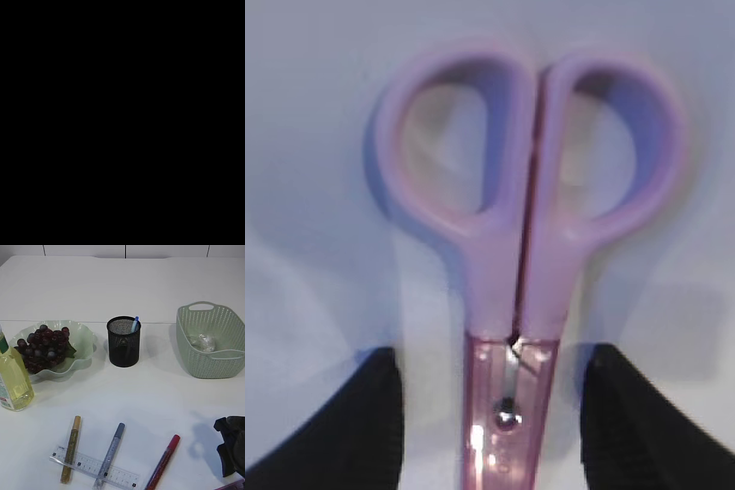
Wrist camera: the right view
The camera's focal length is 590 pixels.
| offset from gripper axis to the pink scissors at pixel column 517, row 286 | Right by 5mm; up by 19mm |
